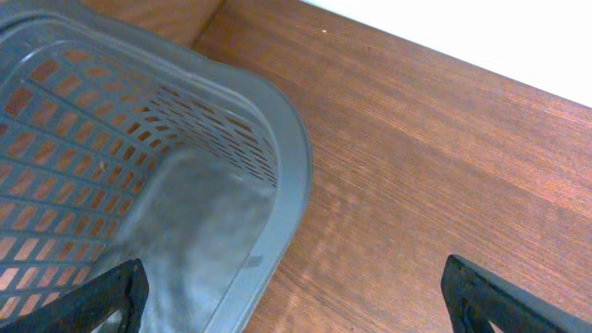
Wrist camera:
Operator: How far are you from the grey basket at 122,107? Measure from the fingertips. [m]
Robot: about 0.335 m
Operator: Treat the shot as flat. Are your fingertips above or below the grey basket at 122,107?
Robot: below
